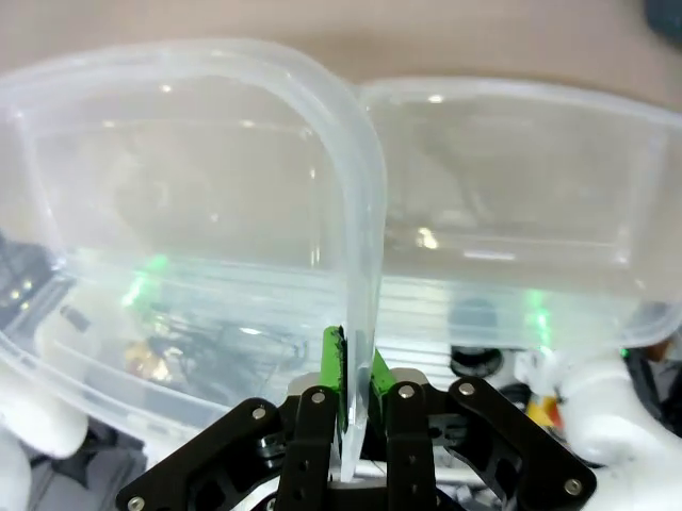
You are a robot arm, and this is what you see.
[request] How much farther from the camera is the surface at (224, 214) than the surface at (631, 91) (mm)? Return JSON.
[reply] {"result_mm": 125}
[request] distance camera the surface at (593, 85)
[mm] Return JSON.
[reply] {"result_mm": 254}
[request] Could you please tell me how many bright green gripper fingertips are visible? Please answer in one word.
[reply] Two
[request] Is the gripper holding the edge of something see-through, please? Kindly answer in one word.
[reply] Yes
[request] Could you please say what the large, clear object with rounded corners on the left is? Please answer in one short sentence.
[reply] It is a clear plastic container.
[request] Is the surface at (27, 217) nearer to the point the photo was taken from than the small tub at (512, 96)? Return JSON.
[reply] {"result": false}
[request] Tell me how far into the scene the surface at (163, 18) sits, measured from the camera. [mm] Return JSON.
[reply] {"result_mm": 282}
